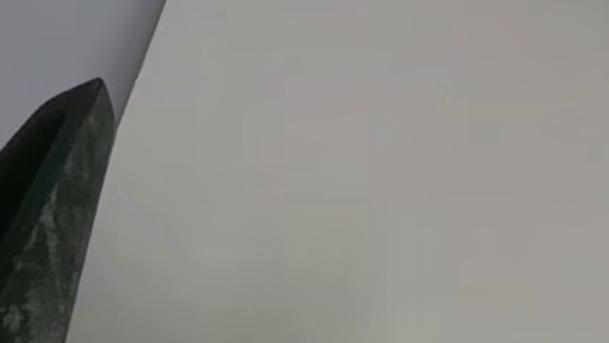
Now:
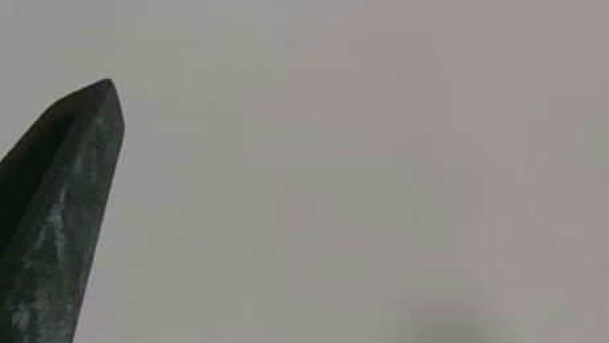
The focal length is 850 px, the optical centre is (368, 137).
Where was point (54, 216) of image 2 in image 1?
on the gripper
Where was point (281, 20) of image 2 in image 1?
[497, 247]
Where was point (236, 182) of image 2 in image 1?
out of view
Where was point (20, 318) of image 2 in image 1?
on the gripper
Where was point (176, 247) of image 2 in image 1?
out of view
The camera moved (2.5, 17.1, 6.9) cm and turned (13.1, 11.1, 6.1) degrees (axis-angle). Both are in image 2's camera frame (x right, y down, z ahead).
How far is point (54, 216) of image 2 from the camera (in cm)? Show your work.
Same point in image 1: it moves with the camera, so can't triangulate
Depth ≈ 9.6 cm
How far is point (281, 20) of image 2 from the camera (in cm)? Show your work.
Same point in image 1: (497, 247)
Lens distortion: small
With the camera's turn undone = (497, 247) rotated by (-13.1, -11.1, -6.1) degrees = (356, 445)
Parallax in y = 445 - 20 = 425 px
Pixels from centre = 445 - 137 = 308 px
Depth = (focal length * move down - pixels from centre * move ahead) / parallax = (850 * 17.1 - 308 * 6.9) / 425 = (14535 - 2125.2) / 425 = 12409.8 / 425 = 29.2 cm
